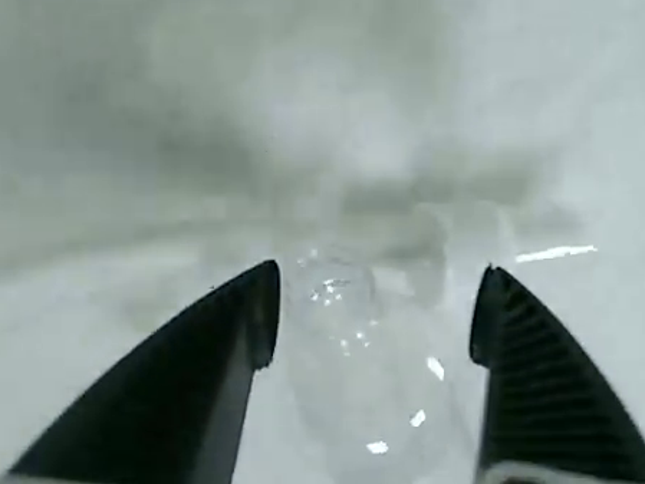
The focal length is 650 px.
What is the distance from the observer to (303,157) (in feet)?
0.46

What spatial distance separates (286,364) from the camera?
0.17m

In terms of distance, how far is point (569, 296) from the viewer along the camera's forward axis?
187mm

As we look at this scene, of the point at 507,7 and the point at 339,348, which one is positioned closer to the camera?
the point at 507,7

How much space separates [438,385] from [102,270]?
9.9cm

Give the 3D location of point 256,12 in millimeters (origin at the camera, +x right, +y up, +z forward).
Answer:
(-13, 44, 123)

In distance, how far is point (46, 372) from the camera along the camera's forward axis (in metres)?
0.15

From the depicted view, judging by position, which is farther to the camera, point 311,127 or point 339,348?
point 339,348

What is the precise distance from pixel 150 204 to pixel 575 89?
0.10 meters

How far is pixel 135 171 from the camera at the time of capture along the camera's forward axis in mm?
133

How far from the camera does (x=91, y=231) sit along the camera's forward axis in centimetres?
13.6

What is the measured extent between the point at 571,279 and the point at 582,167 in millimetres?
35

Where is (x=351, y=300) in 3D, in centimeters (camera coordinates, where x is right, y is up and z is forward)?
(0.7, -1.5, 16.4)

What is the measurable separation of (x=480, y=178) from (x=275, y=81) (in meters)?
0.06

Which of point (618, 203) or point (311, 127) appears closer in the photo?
point (311, 127)

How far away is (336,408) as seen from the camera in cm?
18.0

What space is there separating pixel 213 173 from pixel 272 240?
2.2 cm

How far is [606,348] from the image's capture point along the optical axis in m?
0.20

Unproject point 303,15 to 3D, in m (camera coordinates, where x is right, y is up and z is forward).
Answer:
(-0.004, 0.044, 0.125)

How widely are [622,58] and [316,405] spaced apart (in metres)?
0.12

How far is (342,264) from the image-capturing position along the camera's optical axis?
158 millimetres
